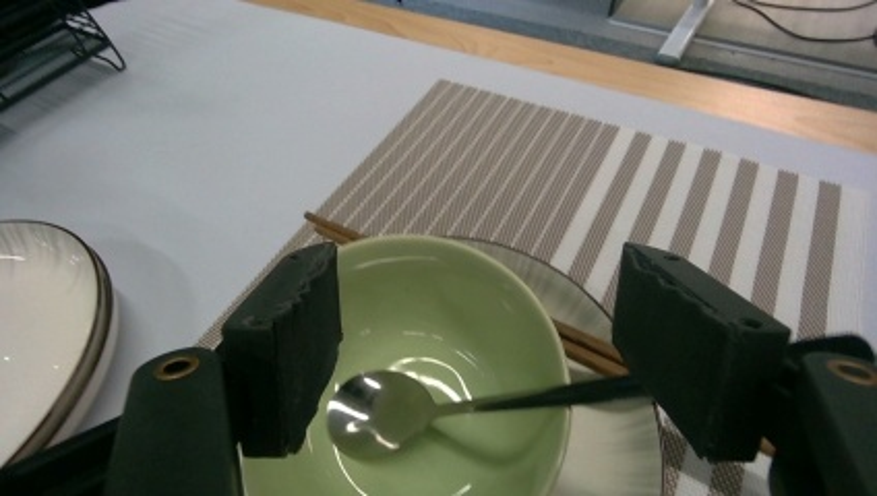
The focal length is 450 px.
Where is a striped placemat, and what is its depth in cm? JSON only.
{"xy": [501, 170], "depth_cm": 30.8}
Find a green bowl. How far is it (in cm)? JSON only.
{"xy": [445, 321], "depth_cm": 20.7}
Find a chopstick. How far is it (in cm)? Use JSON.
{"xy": [588, 350], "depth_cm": 18.9}
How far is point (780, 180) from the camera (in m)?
0.282
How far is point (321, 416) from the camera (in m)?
0.199
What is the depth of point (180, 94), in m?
0.401
